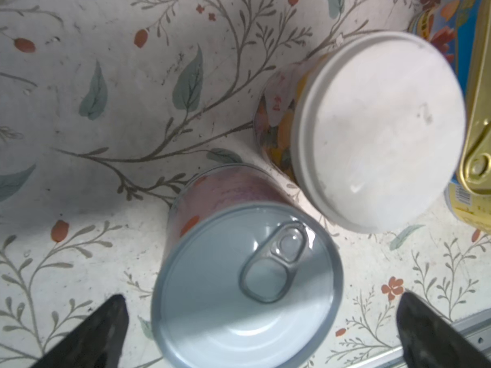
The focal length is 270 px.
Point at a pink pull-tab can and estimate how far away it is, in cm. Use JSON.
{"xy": [247, 297], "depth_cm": 10.5}
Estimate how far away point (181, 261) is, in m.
0.10
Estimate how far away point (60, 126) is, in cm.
13.2
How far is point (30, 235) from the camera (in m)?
0.14
